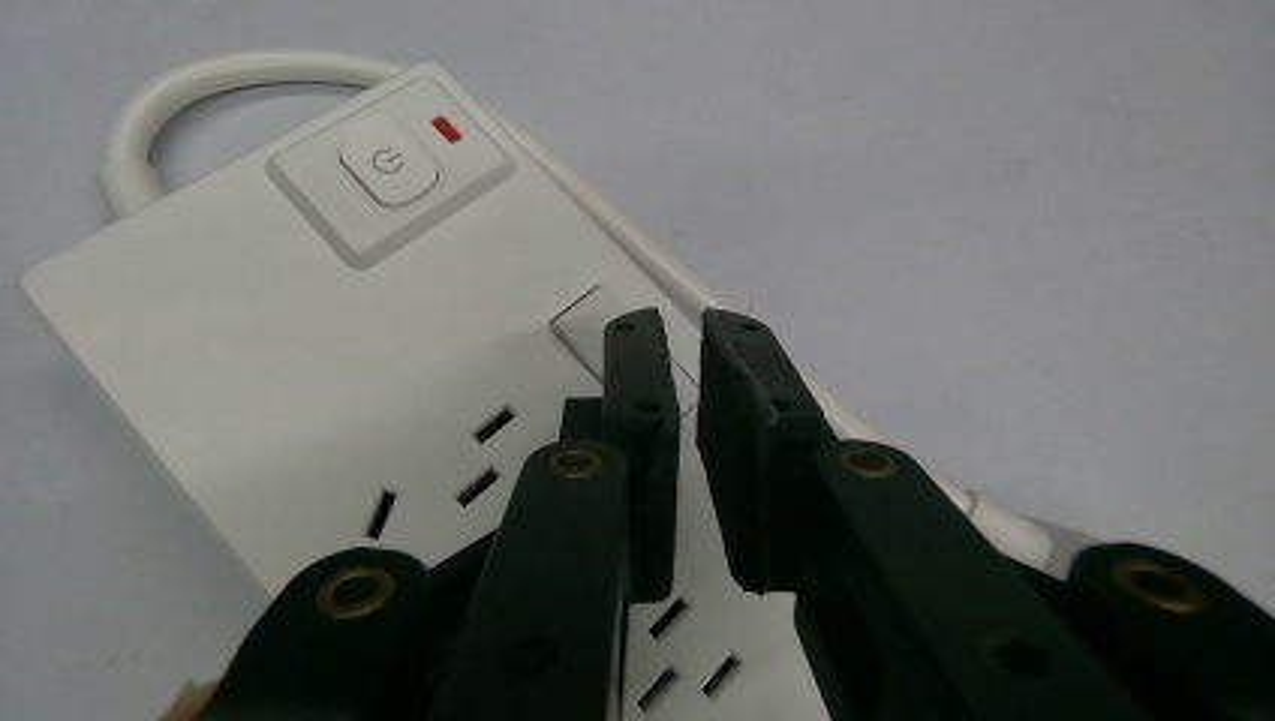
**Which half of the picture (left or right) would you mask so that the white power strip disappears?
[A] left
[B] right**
A

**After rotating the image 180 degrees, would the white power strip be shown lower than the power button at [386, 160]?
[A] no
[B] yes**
A

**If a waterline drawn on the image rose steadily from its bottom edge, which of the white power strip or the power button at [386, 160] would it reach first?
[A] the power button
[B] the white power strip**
B

